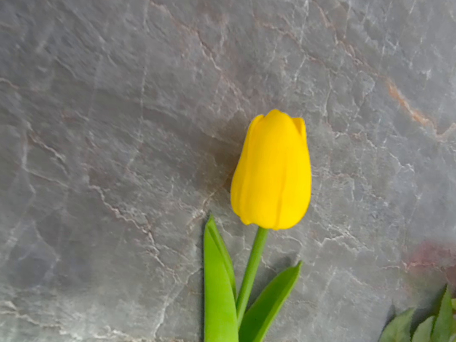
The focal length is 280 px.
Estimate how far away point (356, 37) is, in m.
0.15
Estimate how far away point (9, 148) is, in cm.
9.4
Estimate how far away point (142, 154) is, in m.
0.11
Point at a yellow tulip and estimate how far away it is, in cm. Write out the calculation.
Pixel: (272, 173)
Edge pixels: (238, 162), (311, 177)
Apparent size = √((311 − 238)² + (177 − 162)²) = 75 px
Physical size ≈ 2.9 cm
Distance = focal length × physical size ÷ apparent size = 280 × 2.9 ÷ 75 = 10.8 cm
